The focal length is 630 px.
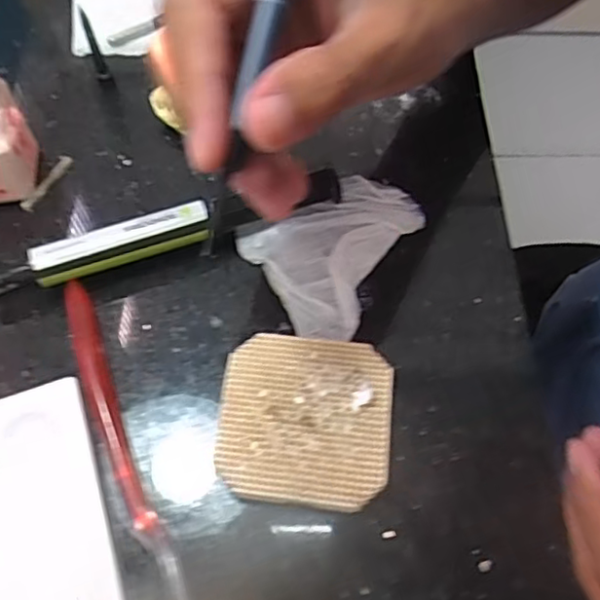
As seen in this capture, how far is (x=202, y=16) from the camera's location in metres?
0.168

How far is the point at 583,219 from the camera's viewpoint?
0.694 meters

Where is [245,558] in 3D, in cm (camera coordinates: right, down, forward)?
(-2.0, 9.4, 23.0)

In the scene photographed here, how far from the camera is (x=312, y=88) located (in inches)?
6.81

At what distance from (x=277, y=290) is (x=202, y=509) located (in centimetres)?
9.9

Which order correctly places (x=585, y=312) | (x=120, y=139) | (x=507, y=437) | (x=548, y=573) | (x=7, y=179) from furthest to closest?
(x=585, y=312)
(x=120, y=139)
(x=7, y=179)
(x=507, y=437)
(x=548, y=573)

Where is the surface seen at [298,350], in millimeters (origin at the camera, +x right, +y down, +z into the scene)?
(-1, 21, 262)

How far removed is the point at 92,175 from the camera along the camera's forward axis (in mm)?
322

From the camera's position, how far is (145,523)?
0.235m

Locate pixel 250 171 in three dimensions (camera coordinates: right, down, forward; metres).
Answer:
(-0.014, -0.037, 0.185)

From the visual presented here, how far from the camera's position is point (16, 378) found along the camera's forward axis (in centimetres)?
26.8

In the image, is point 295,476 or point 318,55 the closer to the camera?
point 318,55

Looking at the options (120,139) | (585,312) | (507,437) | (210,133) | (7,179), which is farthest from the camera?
(585,312)

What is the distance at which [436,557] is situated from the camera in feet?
0.756

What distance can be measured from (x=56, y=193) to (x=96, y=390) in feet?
0.364

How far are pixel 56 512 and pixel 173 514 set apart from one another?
0.138ft

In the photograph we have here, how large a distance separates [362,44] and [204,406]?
0.152 m

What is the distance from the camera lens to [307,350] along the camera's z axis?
0.261 m

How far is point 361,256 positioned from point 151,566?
15.7 cm

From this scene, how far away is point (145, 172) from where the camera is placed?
32.2 cm

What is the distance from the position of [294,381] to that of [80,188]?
0.153 meters

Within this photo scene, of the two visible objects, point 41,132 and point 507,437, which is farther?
point 41,132

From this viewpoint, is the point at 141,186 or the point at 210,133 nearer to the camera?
the point at 210,133
